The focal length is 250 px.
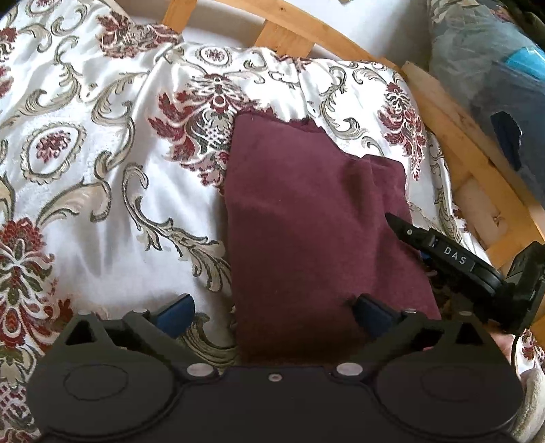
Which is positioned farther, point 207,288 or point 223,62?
point 223,62

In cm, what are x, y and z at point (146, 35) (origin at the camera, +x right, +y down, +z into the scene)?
(-21.6, -33.4, 28.7)

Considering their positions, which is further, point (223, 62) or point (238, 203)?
point (223, 62)

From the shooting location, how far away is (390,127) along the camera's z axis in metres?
0.389

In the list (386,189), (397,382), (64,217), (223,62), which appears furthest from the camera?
(223,62)

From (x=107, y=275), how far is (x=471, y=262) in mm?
291

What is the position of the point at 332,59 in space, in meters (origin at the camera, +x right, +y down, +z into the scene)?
(0.136, -0.417, 0.492)

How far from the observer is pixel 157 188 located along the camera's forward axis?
209 mm

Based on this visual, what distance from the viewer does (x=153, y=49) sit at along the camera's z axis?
287mm

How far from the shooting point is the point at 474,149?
40.0cm

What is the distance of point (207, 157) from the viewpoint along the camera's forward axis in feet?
0.835

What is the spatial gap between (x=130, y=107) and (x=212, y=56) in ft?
0.670

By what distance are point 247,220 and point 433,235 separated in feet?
0.565

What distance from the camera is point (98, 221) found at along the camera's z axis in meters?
0.161

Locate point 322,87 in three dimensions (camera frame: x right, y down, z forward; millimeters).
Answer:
(83, -261, 394)

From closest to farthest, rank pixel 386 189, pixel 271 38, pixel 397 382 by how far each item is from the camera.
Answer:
pixel 397 382, pixel 386 189, pixel 271 38

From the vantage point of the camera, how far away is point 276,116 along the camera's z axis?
0.305 metres

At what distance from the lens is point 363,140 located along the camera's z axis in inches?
14.50

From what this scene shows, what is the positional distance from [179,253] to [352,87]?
41.9 cm

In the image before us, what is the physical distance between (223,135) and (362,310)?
0.231 metres

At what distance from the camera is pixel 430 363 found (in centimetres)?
5.5

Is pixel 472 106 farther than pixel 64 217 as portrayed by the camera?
Yes

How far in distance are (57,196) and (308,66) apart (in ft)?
1.488
